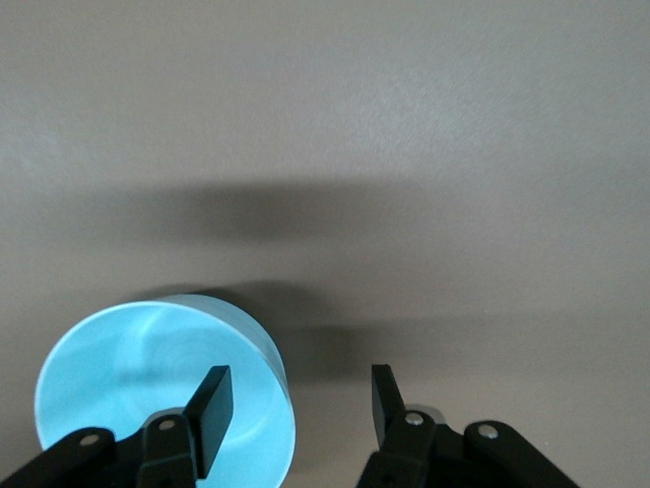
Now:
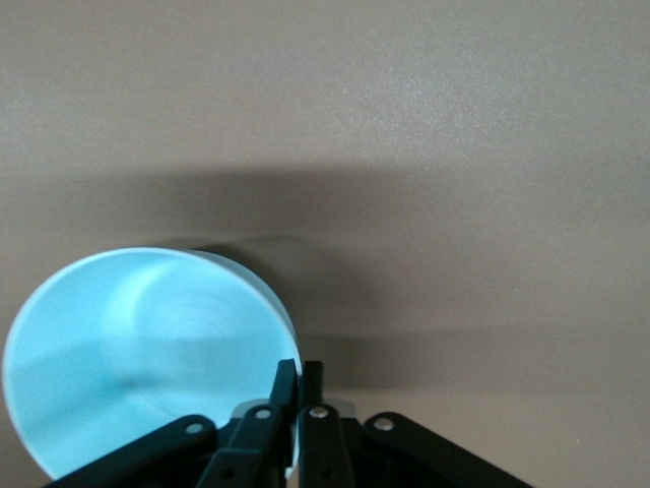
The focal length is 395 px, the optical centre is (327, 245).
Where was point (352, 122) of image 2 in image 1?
[349, 140]
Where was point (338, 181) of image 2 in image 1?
[337, 193]
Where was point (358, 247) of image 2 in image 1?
[356, 252]
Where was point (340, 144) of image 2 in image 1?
[338, 160]
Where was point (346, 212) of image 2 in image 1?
[345, 221]
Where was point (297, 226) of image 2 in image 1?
[300, 234]
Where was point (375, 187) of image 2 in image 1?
[370, 198]
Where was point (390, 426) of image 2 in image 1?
on the gripper
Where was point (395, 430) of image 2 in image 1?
on the gripper
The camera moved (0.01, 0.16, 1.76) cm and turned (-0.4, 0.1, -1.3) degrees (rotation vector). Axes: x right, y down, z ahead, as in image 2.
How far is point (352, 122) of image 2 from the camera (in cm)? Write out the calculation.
Match in image 1: (349, 140)
Lens distortion: small
Corrected for the turn = (349, 140) rotated by (0.4, -0.1, 1.3) degrees = (351, 138)
Parallax in y = 138 − 122 = 16 px
Pixels from centre = 138 − 245 = -107 px
Depth = (focal length × move down − pixels from centre × move ahead) ÷ parallax = (395 × 0.16 − (-107) × 1.76) ÷ 16 = (63.2 − (-188.32)) ÷ 16 = 251.52 ÷ 16 = 15.7 cm
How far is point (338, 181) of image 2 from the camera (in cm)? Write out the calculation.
Match in image 1: (337, 193)
Lens distortion: small
Corrected for the turn = (337, 193) rotated by (0.4, -0.1, 1.3) degrees = (338, 190)
Parallax in y = 190 − 181 = 9 px, too small to triangulate
Depth ≈ 17.0 cm
